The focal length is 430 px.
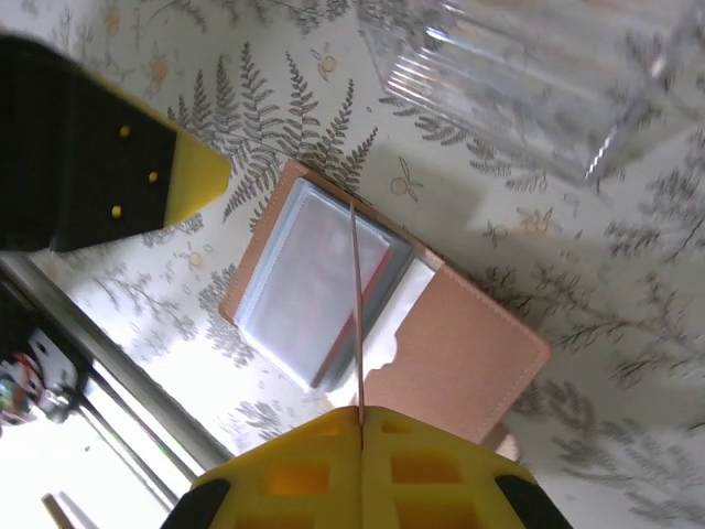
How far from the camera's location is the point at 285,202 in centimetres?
23.0

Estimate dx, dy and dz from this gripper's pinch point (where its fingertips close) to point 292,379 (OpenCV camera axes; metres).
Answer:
(-0.035, 0.026, 0.136)

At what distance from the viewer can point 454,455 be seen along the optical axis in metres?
0.069

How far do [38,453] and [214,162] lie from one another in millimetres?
388

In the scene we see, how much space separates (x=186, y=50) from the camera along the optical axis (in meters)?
0.260

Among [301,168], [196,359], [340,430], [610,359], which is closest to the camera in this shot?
[340,430]

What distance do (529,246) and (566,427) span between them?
8.0 centimetres

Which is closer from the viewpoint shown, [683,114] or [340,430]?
[340,430]

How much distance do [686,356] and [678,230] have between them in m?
0.048

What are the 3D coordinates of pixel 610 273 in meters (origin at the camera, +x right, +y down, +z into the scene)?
(0.102, 0.004, 0.171)

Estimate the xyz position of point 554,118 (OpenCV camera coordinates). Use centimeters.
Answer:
(8.1, -5.9, 17.4)

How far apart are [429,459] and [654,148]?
15.5 centimetres

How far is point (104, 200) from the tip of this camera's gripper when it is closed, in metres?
0.114

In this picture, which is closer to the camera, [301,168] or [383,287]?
[383,287]

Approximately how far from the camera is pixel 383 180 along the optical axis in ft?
0.693

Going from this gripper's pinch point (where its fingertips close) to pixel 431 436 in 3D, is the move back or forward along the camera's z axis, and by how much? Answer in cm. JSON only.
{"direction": "back", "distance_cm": 1.8}

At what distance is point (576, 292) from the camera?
0.178m

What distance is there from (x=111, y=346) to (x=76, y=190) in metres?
0.232

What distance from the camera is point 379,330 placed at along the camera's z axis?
21.0cm

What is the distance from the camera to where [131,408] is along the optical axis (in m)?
0.325

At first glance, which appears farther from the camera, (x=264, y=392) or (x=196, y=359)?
(x=196, y=359)

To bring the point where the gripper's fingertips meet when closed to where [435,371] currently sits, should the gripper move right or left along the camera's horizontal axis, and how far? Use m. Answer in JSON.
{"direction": "right", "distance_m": 0.034}

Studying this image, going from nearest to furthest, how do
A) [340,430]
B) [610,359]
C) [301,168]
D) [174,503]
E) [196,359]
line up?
[340,430]
[610,359]
[301,168]
[196,359]
[174,503]

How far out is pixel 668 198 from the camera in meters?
0.160

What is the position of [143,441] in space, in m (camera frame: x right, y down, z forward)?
(-0.159, 0.132, 0.319)

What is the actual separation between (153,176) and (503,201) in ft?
0.462

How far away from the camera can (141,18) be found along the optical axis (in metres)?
0.274
